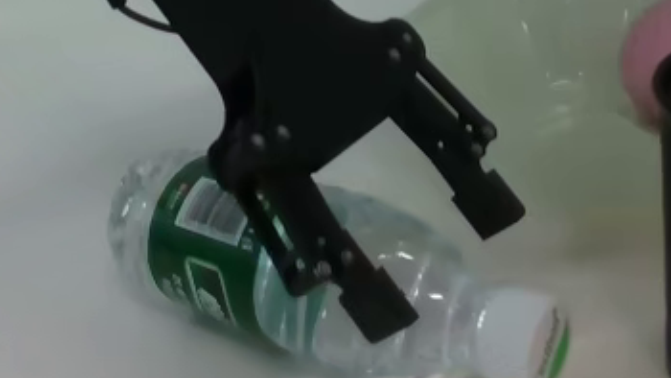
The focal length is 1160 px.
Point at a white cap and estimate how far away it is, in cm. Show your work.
Location: (520, 346)
Edges: (479, 329), (565, 354)
Span in pixels = sqrt((565 - 479)^2 + (354 - 329)^2) = 90 px
Real span ≈ 2.9 cm
Distance = focal length * real span / span in pixels = 1160 * 2.9 / 90 = 37.4 cm
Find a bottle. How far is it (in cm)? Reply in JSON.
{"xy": [185, 248], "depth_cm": 43.6}
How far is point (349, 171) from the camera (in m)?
0.563
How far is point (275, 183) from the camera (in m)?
0.332
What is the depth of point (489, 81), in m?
0.588
